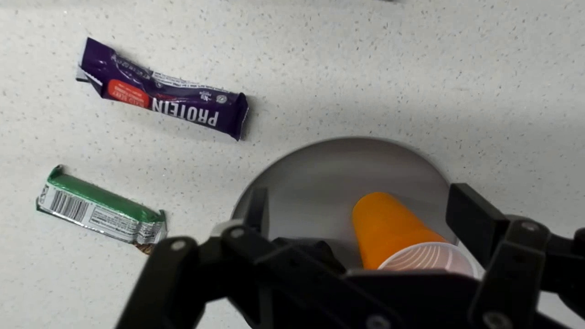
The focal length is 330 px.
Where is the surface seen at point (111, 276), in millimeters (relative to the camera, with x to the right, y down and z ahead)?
(-221, 139, 400)

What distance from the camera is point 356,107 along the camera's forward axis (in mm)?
332

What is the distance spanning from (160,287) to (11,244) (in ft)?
1.339

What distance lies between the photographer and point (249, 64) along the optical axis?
0.310m

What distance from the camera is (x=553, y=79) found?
1.085 feet

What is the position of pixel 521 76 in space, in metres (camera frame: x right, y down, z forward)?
(0.222, -0.083, 0.328)

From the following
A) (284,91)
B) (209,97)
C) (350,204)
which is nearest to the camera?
(209,97)

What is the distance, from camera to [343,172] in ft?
1.174

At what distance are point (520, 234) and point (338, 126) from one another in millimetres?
243

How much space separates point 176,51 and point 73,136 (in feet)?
0.444

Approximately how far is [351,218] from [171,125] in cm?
21.8

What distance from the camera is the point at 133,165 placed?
34.4 cm

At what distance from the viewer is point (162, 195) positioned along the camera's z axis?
0.360 metres

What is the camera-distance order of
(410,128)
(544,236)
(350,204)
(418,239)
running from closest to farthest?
1. (544,236)
2. (418,239)
3. (410,128)
4. (350,204)

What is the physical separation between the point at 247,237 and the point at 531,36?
0.344 metres

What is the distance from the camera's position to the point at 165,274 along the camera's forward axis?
0.303 ft

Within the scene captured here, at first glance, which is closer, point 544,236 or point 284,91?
point 544,236

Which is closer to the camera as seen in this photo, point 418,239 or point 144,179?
point 418,239

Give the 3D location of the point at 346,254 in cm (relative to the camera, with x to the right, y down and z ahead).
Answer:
(6.1, 11.3, 40.3)

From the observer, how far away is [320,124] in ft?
1.108

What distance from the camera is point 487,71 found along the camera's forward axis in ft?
1.064

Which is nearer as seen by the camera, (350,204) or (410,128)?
(410,128)

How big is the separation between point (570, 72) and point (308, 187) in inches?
11.17
